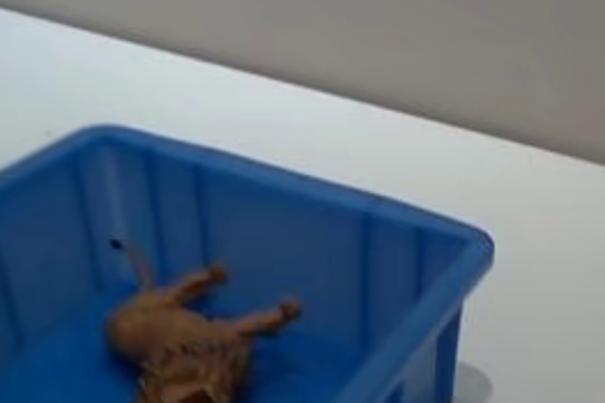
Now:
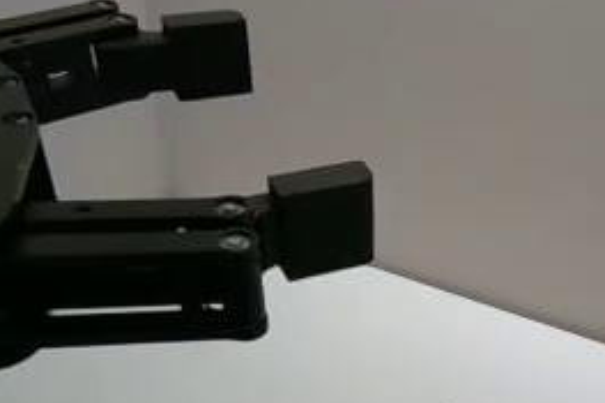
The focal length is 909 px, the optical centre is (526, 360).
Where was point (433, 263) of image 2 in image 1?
out of view
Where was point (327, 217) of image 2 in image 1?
moved
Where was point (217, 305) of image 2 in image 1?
moved
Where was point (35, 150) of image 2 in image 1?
out of view
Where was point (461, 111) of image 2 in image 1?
out of view
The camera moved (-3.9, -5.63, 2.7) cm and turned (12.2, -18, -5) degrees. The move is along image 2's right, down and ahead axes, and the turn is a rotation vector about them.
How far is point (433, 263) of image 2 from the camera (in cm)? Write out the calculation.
In image 1: out of view, so can't triangulate
Depth ≈ 71.2 cm
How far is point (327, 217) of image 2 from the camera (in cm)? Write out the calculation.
In image 1: it moved, so can't triangulate
Depth ≈ 16.4 cm
